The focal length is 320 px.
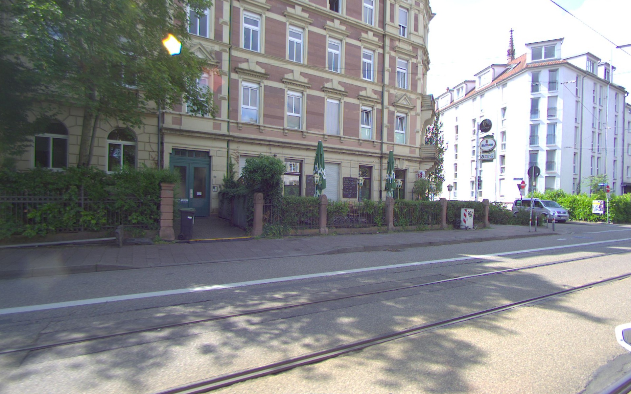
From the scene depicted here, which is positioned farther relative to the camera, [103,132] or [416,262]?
[103,132]

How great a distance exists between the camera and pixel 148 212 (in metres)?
9.72

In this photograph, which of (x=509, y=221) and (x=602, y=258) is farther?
(x=509, y=221)

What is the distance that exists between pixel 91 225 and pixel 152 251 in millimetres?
2092

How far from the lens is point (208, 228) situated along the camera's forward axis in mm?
12285

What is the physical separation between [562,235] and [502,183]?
25793 millimetres

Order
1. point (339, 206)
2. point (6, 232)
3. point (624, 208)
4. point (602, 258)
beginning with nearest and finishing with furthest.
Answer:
point (6, 232), point (602, 258), point (339, 206), point (624, 208)

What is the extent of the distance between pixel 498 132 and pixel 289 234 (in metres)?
36.6

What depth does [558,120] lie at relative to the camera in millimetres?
33665

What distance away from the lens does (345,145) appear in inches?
796

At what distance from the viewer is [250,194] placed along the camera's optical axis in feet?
38.0

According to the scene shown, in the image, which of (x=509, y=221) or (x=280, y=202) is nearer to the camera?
(x=280, y=202)

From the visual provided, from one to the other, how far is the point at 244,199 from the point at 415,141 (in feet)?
49.5

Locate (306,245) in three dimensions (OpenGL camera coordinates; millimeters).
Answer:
(-351, -1363, -9949)

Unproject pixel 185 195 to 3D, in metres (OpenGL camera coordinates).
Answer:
(-6.40, 0.19, -15.67)

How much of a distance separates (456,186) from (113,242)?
46.1 m

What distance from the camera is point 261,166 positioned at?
10.9 meters

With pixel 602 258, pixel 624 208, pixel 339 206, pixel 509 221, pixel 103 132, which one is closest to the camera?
pixel 602 258

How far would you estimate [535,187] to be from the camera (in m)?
34.5

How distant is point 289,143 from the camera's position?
59.4 feet

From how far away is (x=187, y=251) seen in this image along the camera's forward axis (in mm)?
8462

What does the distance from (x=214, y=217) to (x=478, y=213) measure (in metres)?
14.1

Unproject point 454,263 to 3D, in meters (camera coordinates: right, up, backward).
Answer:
(3.23, -1.46, -7.66)
